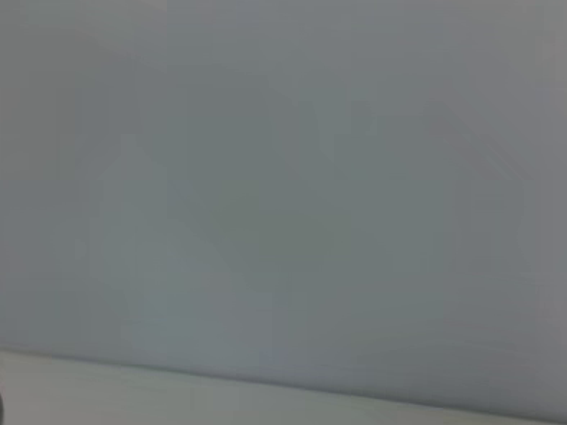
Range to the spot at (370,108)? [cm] about 44.7 centimetres
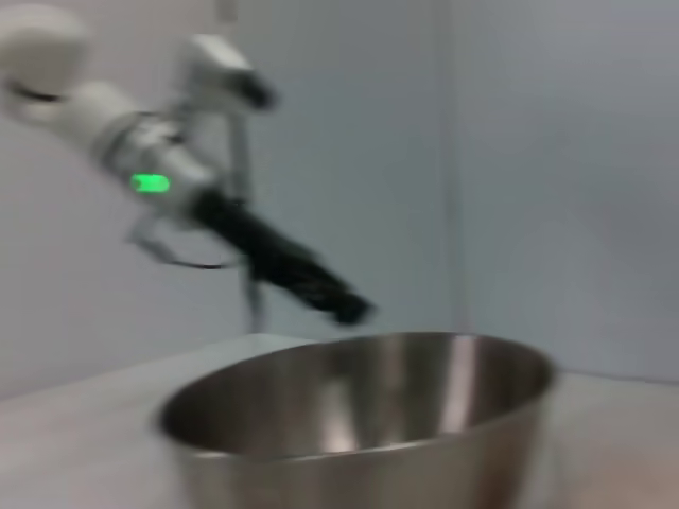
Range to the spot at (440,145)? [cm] about 71.3 centimetres
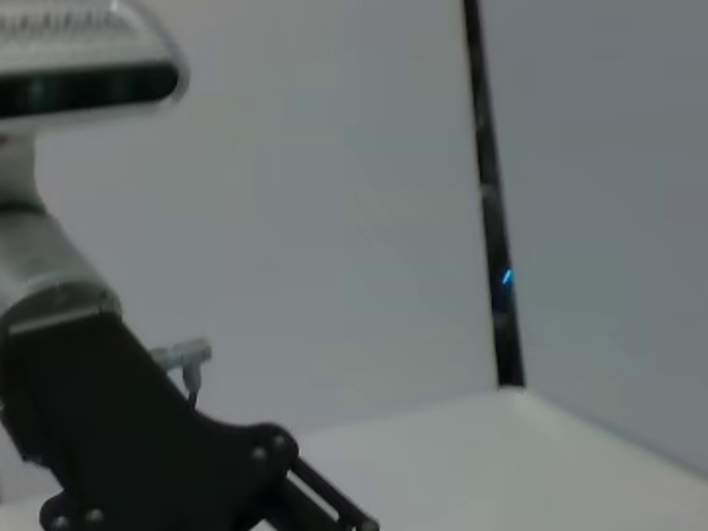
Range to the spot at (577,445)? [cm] about 83.4 centimetres
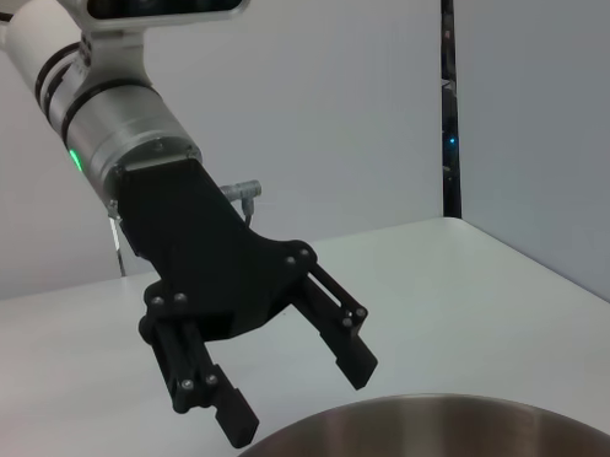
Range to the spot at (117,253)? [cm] about 84.2 centimetres
